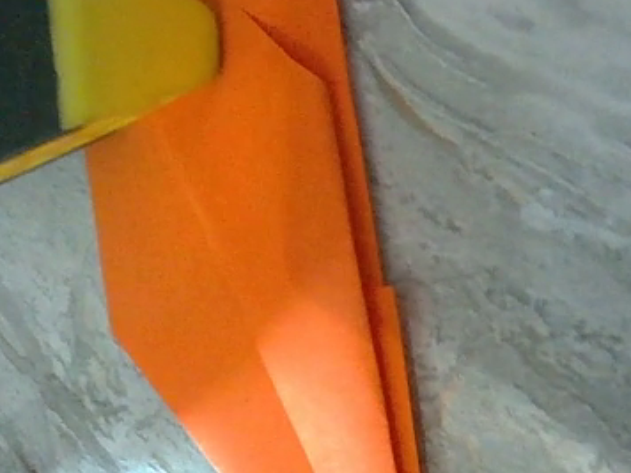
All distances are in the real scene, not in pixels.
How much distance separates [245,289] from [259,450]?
0.123 ft

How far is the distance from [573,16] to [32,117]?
0.303 ft

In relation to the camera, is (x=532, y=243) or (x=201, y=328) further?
(x=201, y=328)

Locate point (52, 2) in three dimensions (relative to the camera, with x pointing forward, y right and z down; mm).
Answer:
(124, -46, -41)

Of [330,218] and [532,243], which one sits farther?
[330,218]

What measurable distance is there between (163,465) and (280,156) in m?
0.094

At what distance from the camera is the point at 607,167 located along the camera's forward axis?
0.106 m

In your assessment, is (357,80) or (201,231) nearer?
(357,80)

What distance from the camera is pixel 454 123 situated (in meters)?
0.121

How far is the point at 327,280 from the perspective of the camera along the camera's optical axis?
0.137 metres

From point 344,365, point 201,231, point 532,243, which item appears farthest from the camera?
point 201,231

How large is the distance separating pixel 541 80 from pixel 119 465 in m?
0.156

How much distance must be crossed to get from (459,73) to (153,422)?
0.123 metres

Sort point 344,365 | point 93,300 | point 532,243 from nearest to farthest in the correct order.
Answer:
1. point 532,243
2. point 344,365
3. point 93,300

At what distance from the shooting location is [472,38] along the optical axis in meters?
0.118

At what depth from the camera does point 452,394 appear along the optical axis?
12.5cm

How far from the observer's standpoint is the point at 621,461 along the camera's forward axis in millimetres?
107

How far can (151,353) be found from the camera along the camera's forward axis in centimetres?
17.9

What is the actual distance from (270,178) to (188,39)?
0.107ft

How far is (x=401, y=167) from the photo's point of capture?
0.129 meters

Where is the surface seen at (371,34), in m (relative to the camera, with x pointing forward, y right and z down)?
(0.130, 0.010, -0.037)

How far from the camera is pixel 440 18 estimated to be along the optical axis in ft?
0.398

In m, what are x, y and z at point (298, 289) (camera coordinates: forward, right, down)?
(0.143, -0.004, 0.011)
